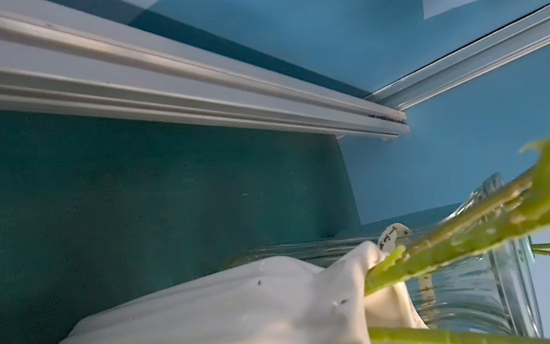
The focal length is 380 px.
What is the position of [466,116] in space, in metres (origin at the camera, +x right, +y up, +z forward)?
(0.270, 0.070, 0.529)

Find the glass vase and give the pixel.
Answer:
(491, 286)

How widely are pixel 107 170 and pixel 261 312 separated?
16.0 cm

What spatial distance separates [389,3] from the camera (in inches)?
12.85

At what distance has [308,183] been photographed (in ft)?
1.51

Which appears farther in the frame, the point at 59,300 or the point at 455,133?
the point at 455,133

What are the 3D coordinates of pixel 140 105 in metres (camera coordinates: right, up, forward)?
(-0.069, 0.030, 0.211)

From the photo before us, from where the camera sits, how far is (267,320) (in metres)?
0.13

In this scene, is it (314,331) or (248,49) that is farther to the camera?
(248,49)

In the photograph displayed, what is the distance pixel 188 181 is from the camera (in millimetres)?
298

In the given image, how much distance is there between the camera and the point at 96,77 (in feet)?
0.58

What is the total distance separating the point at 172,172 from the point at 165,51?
0.324 ft

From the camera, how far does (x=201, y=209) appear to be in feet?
0.98

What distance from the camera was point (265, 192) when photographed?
380 millimetres

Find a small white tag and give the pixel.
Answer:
(389, 235)

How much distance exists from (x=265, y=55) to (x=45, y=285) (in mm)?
237

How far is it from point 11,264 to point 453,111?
53.2 centimetres

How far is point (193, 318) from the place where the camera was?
14.8 centimetres

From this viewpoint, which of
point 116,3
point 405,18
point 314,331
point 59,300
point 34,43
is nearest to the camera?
point 314,331
